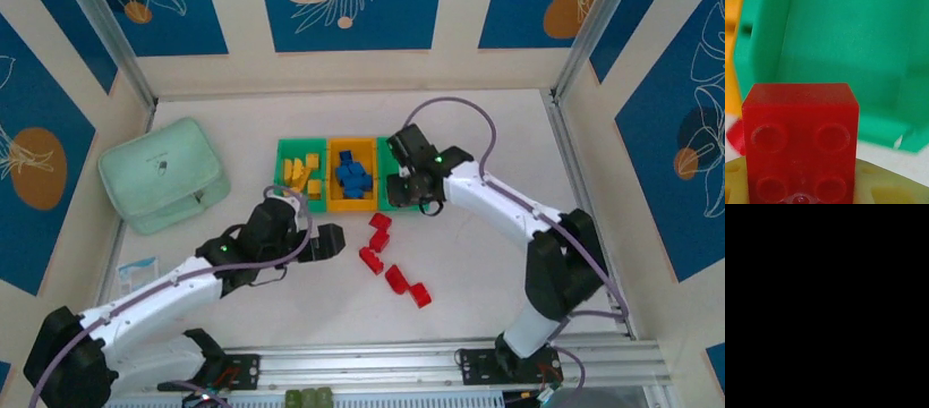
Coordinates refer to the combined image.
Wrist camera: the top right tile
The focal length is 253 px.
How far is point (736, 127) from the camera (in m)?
0.203
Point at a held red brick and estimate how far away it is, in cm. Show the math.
Pixel: (799, 146)
Edge pixels: (746, 159), (855, 159)
Span in pixels = 855 − 746 = 109 px
Physical span ≈ 2.9 cm
Depth = focal length × physical span ÷ span in pixels = 253 × 2.9 ÷ 109 = 6.7 cm
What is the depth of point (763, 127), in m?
0.064
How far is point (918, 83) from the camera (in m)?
0.165
